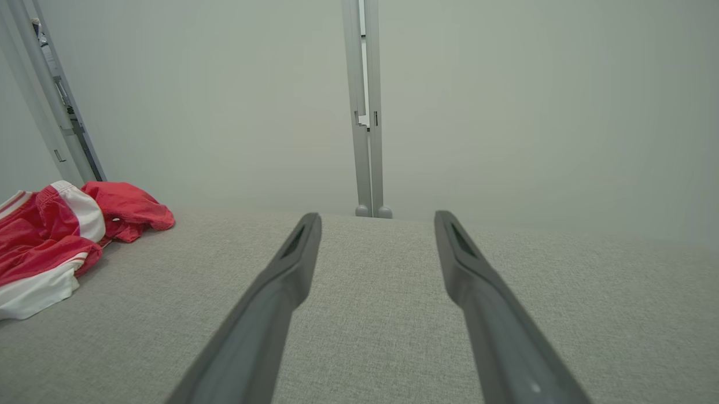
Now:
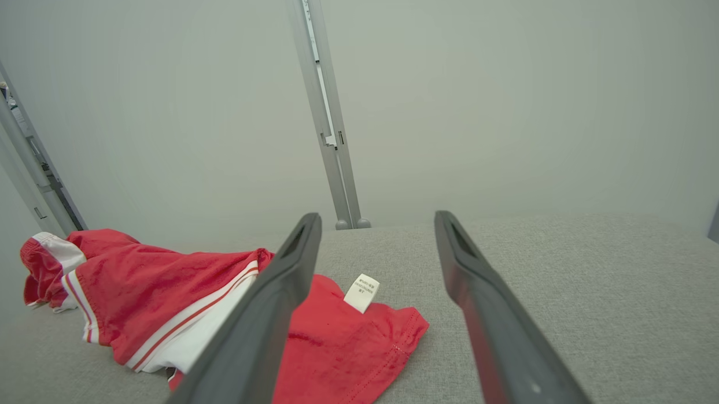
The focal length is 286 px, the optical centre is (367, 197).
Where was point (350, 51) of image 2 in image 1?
[400, 27]
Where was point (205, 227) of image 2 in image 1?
[222, 193]
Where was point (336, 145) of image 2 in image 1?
[369, 126]
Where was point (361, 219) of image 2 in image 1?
[383, 207]
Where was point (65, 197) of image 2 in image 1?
[87, 143]
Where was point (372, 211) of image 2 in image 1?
[393, 200]
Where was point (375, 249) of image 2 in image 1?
[406, 245]
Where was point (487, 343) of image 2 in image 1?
on the gripper
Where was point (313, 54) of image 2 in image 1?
[359, 26]
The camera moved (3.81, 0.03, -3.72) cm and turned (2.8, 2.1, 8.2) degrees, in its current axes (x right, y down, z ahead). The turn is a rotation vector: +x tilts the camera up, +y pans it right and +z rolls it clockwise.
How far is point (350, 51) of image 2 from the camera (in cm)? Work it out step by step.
Same point in image 1: (400, 27)
Lens distortion: small
With the camera's turn undone = (400, 27) rotated by (-2.8, -2.1, -8.2) degrees = (366, 44)
Disparity in x = 366 − 350 = 16 px
Pixels from centre = 366 − 367 = -1 px
Depth = (focal length × move right − pixels from centre × move ahead) / disparity = (286 × 3.81 − (-1) × (-3.72)) / 16 = (1089.66 − 3.72) / 16 = 1085.94 / 16 = 67.9 cm
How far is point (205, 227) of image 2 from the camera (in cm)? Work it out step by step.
Same point in image 1: (222, 193)
Lens distortion: small
With the camera's turn undone = (222, 193) rotated by (-2.8, -2.1, -8.2) degrees = (210, 229)
Disparity in x = 210 − 205 = 5 px, too small to triangulate
Depth ≈ 96.2 cm
